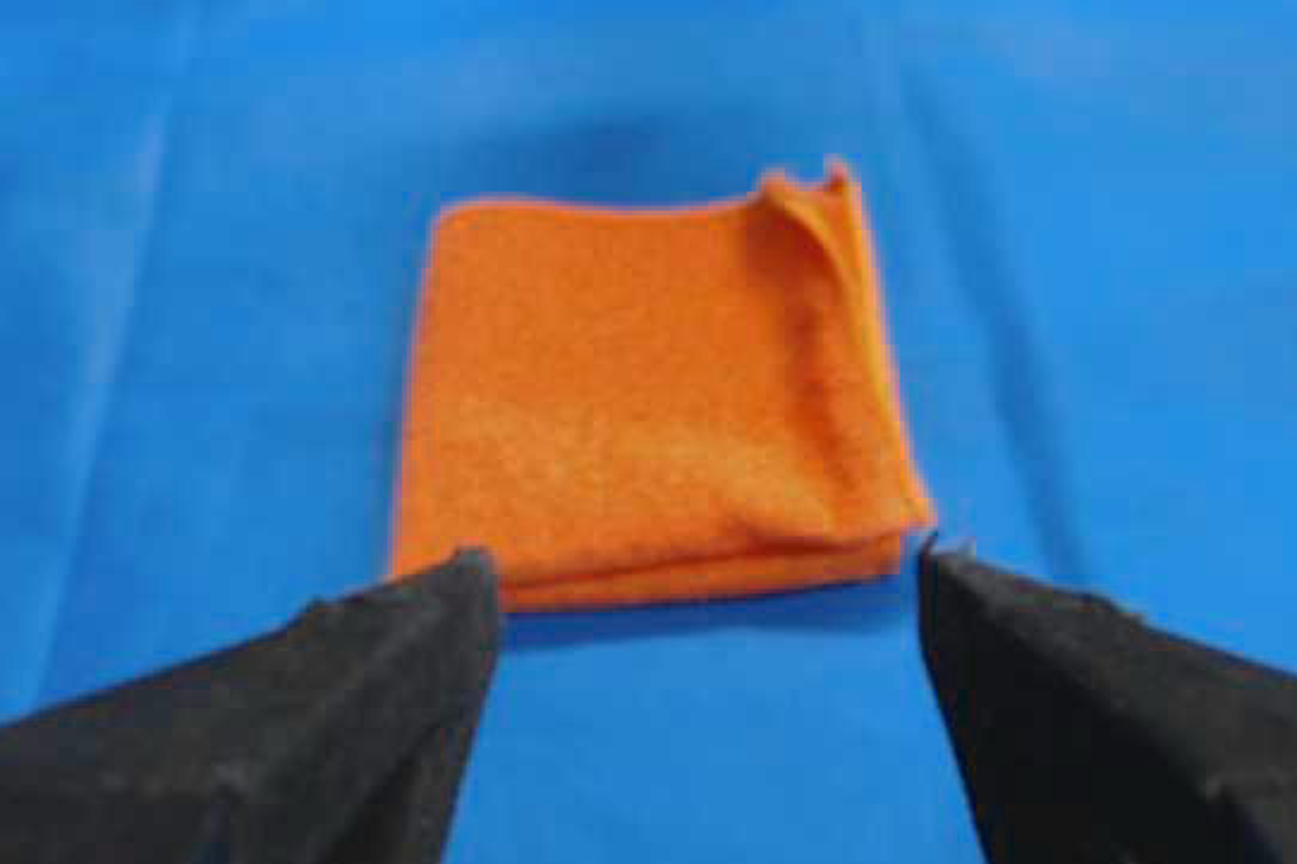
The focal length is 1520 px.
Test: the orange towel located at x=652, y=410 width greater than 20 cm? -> No.
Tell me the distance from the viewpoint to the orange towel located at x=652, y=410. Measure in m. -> 0.439 m.
